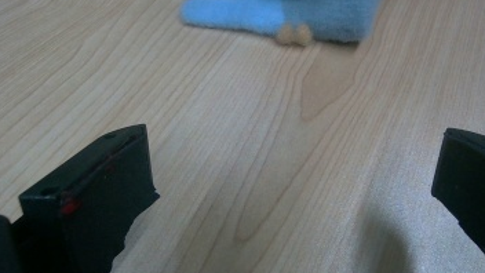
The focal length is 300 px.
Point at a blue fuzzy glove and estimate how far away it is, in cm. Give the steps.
Location: (237, 2)
Opposite edges: (183, 3), (378, 3)
Span in the image = 378 - 183 = 195 px
True span ≈ 10.7 cm
Depth = focal length * true span / span in the image = 300 * 10.7 / 195 = 16.5 cm
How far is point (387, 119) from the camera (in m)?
0.13
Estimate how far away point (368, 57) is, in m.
0.15
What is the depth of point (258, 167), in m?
0.12
